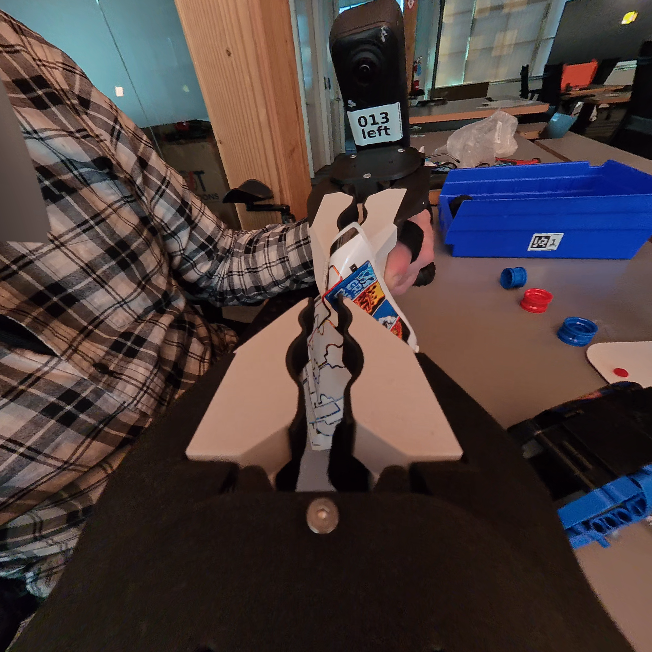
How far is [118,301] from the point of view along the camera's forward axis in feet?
0.875

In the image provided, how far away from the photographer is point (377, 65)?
0.567 feet

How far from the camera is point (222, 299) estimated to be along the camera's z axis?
1.507 feet

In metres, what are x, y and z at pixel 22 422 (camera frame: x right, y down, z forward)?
(-0.219, 0.070, 0.198)

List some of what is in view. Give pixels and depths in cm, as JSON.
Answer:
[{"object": "blue bin", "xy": [546, 208], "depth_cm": 40.6}, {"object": "sticker sheet", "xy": [367, 300], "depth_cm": 14.9}, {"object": "red hub", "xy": [536, 300], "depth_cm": 35.8}, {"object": "table", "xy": [494, 370], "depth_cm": 30.1}]

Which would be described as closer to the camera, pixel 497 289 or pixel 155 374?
pixel 155 374

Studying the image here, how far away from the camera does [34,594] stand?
12.44 inches

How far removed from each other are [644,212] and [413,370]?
1.778 ft

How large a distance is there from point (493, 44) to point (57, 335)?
24.777 ft

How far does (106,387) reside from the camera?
238mm

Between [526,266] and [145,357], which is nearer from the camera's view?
[145,357]

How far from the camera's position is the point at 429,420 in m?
0.072

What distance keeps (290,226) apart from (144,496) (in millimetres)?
362

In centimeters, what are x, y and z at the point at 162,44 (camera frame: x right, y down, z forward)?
(-101.7, -174.7, 169.8)

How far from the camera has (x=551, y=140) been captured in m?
1.052

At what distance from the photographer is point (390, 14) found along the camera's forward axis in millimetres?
154

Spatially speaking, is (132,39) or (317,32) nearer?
(132,39)

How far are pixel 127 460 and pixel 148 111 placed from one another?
2430mm
